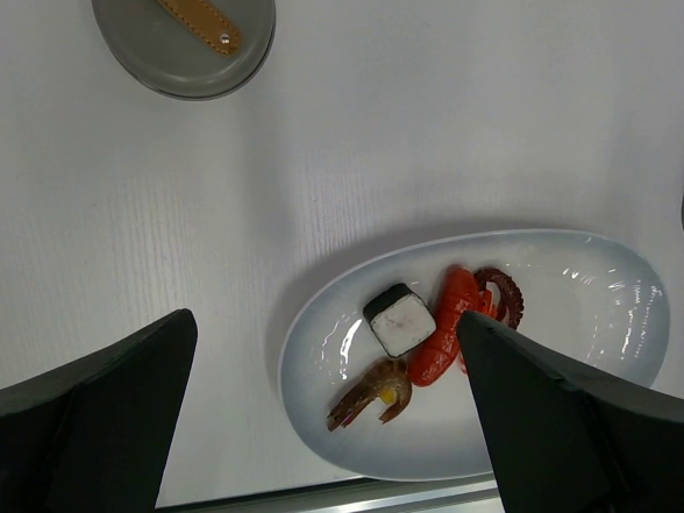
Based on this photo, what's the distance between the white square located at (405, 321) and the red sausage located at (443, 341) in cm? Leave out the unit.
3.6
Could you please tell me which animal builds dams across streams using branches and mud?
The beaver
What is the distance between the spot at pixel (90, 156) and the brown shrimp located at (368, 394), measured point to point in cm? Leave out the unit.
25.5
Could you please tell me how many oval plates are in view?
There is one oval plate in view.
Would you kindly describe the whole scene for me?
Several food-like items, some red, brown and white, rest on a glossy pale dish on a white surface. A rounded grey object with a tan strap is partly visible at the top left. Two dark gripper fingers reach in from the lower edges of the view.
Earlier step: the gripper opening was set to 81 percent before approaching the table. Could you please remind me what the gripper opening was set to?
81 percent
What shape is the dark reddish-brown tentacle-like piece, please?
Curled, like a hook
